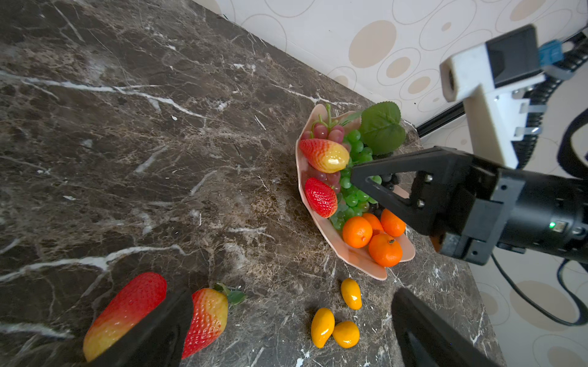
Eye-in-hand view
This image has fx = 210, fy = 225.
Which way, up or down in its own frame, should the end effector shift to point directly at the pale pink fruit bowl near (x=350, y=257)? The gripper should go down.
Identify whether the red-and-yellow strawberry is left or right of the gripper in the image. For the red-and-yellow strawberry, it's right.
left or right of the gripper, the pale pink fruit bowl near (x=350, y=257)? The answer is right.
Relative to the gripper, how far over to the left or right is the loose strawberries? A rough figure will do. Should be 68 mm left.
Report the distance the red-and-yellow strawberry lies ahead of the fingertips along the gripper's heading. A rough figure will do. I'd say 130 mm.
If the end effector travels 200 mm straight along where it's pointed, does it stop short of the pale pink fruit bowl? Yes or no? No.
